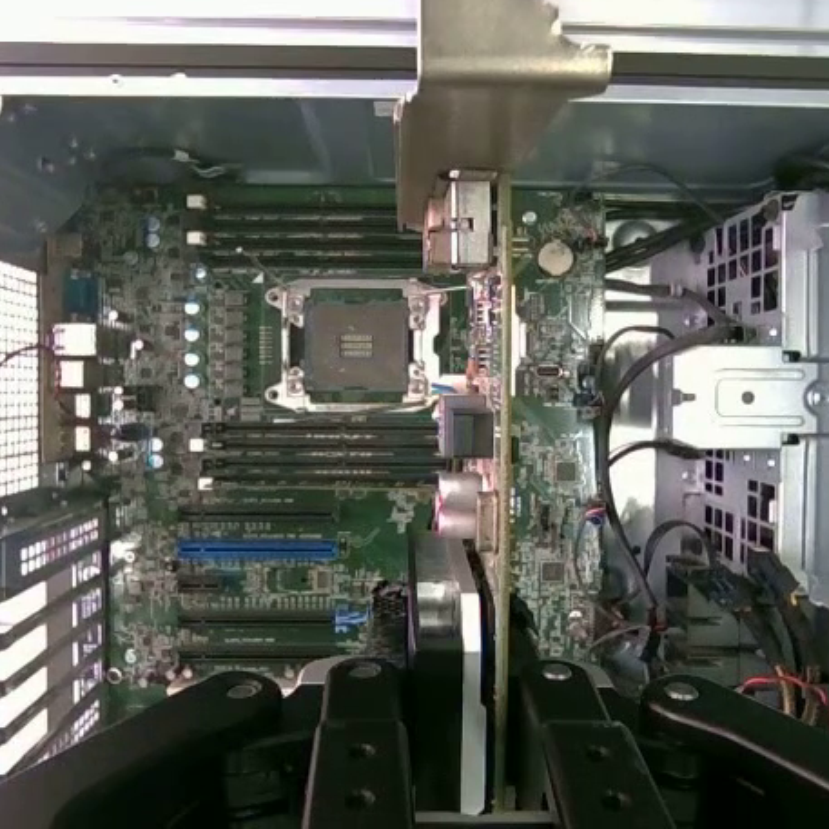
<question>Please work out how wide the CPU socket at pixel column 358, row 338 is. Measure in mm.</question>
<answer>Around 86 mm across.</answer>
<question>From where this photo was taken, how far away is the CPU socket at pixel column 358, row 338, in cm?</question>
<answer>The depth is 40.8 cm.</answer>
